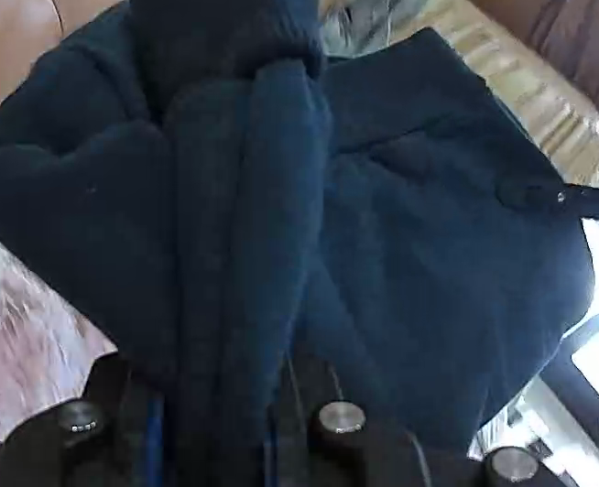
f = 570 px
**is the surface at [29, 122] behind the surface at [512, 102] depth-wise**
No.

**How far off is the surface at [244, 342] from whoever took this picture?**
It's about 88 mm away.

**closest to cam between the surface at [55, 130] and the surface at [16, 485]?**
The surface at [16, 485] is closest.

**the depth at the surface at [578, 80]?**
Its depth is about 1135 mm.

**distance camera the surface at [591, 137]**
Estimated at 902 mm.

